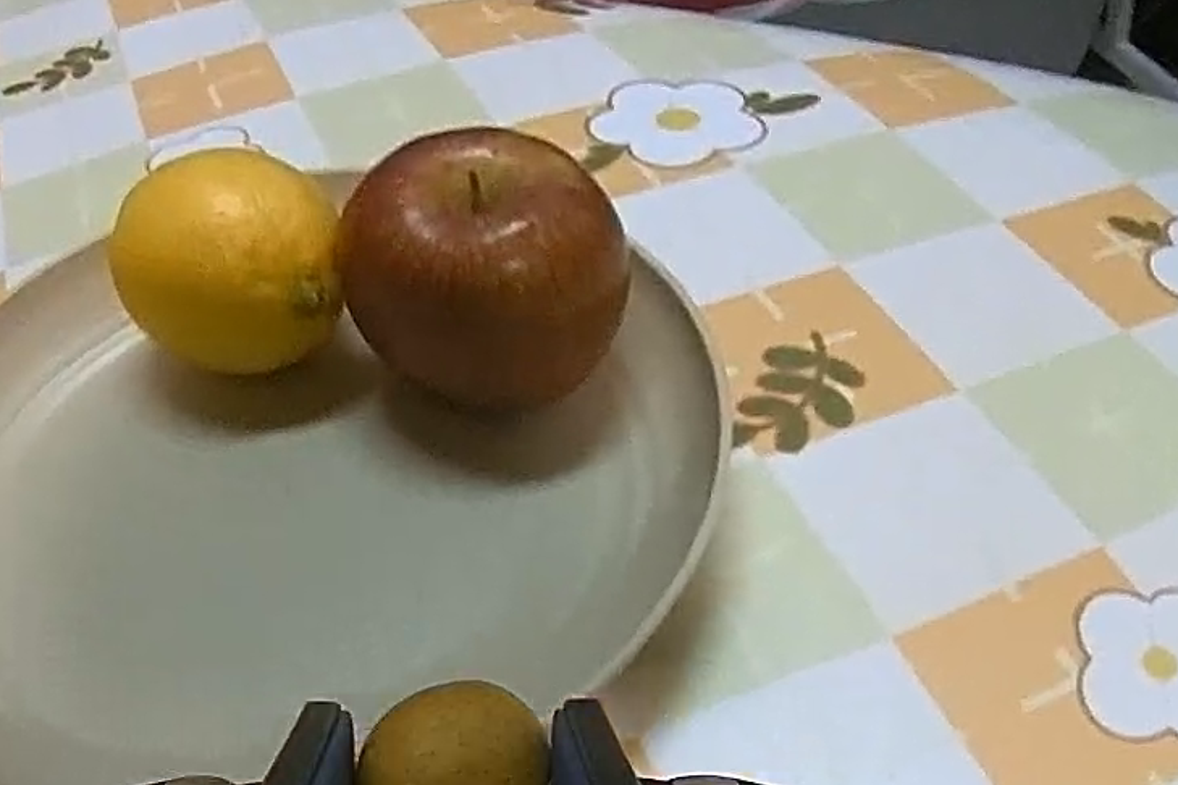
- In this image, is the red apple at x=485, y=265 narrower than 4 centimeters? Answer yes or no.
- No
- Let me know the depth of the lemon at x=225, y=244. Answer in cm.
- 27.0 centimeters
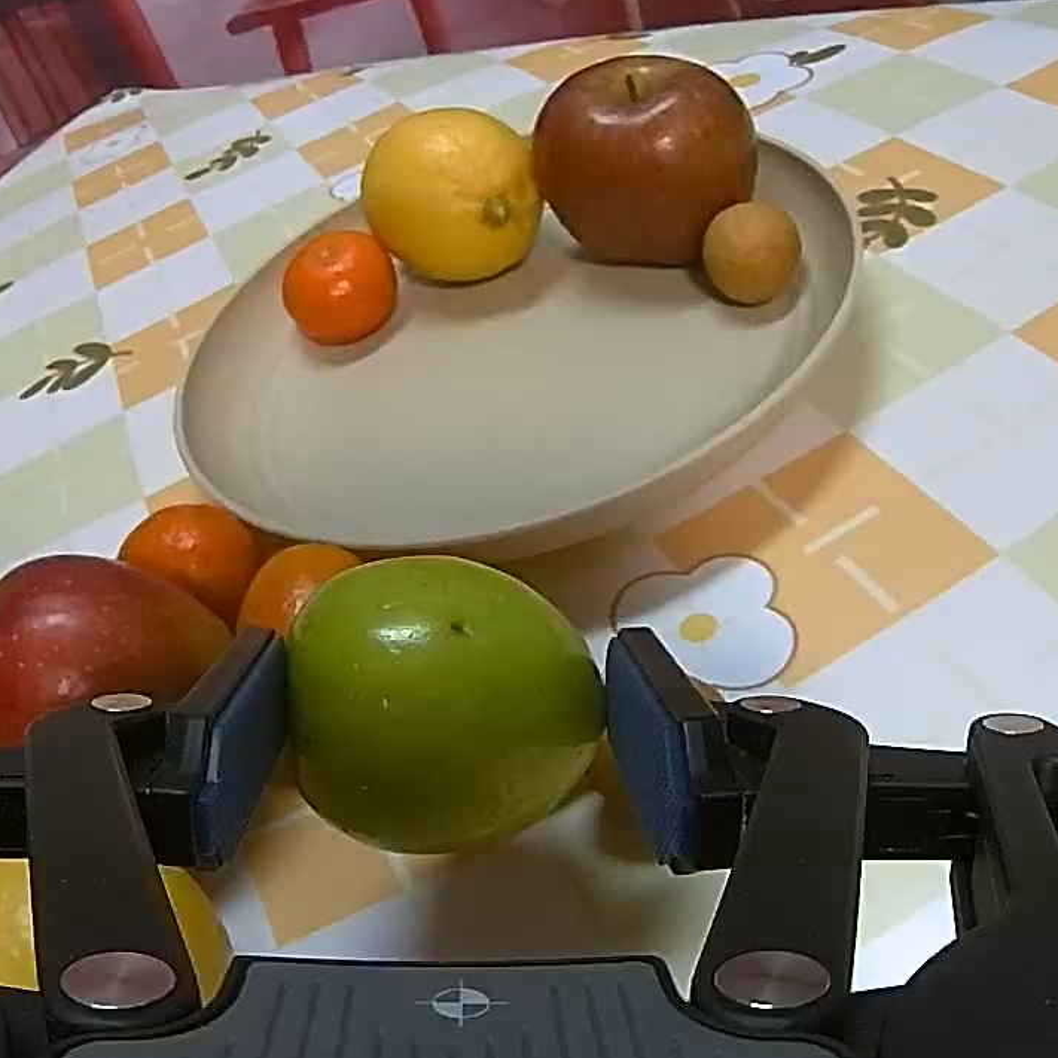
- In this image, is the small brown fruit at x=750, y=244 narrower than 5 centimeters? Answer yes or no.
- Yes
- Let me know the depth of the red apple at x=64, y=627. Answer in cm.
- 19.5 centimeters
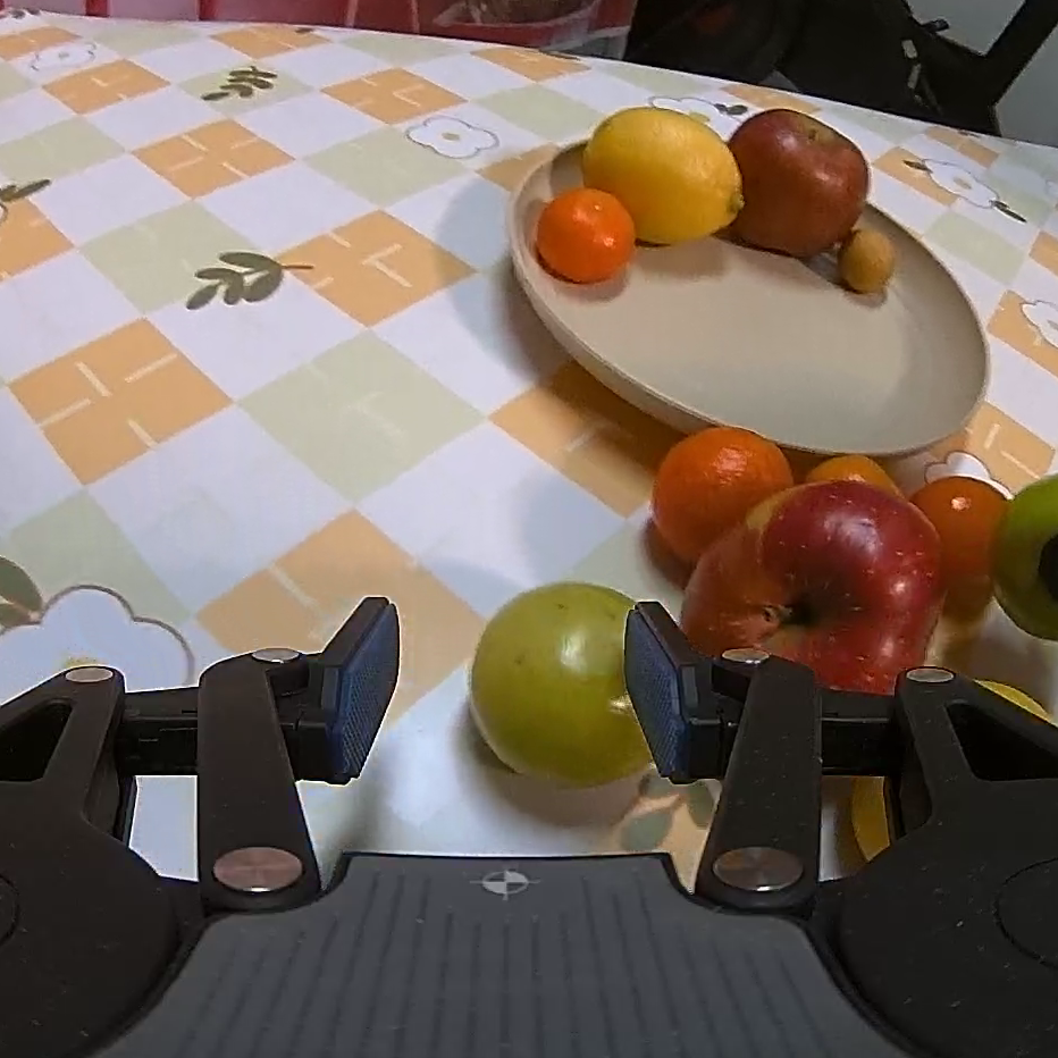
- In this image, is the yellow-green fruit at x=666, y=166 narrower than 8 centimeters? Answer yes or no.
- Yes
- Let me know the depth of the yellow-green fruit at x=666, y=166. Answer in cm.
- 30.9 centimeters
